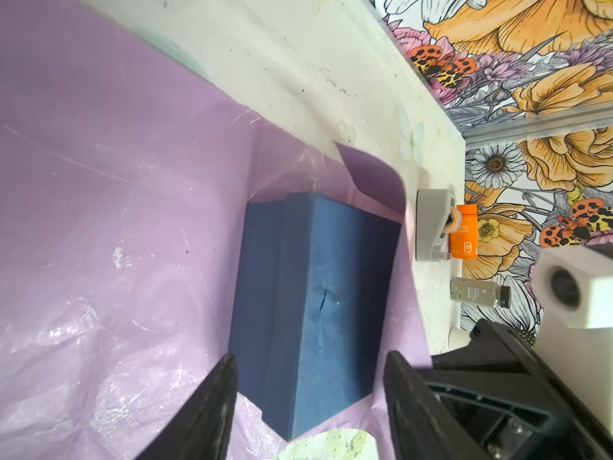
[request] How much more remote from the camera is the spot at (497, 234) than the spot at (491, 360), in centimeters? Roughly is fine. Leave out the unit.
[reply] 51
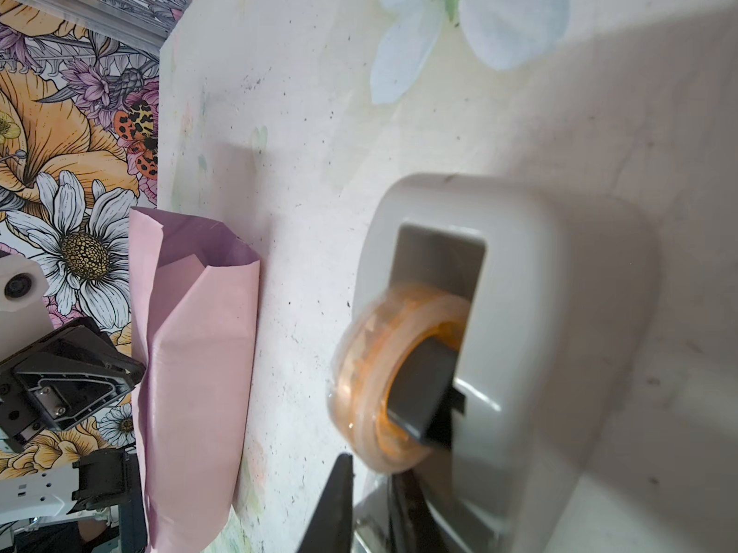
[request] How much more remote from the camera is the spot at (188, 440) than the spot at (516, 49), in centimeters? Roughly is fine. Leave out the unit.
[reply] 15
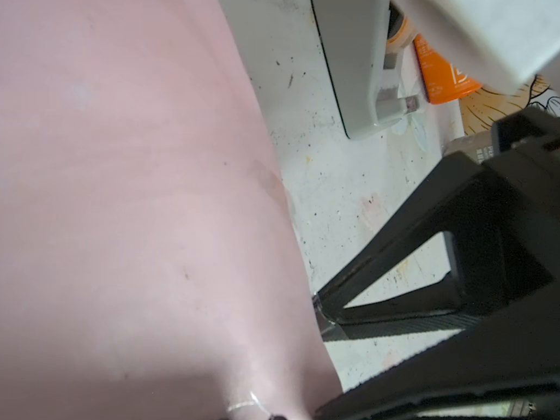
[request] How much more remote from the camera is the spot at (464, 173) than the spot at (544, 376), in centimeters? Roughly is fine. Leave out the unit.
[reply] 5
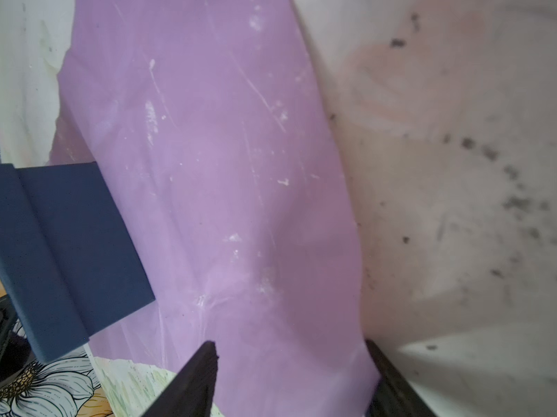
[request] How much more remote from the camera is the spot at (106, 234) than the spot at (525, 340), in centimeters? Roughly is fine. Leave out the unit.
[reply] 14
